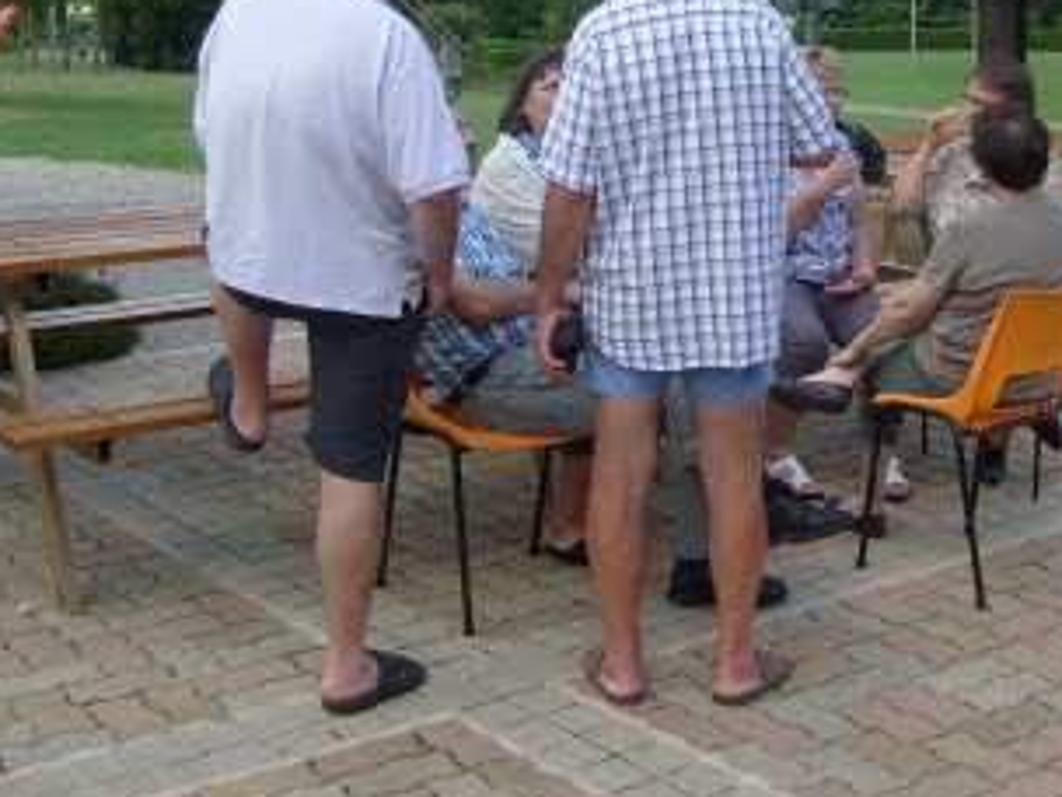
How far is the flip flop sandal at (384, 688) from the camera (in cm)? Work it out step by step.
Edges: (322, 708), (424, 665)
Real size ≈ 23.3 cm
Apparent size = √((424 − 322)² + (708 − 665)²) = 111 px
Focal length ≈ 1880 px
Depth = focal length × real size / apparent size = 1880 × 23.3 / 111 = 394.6 cm
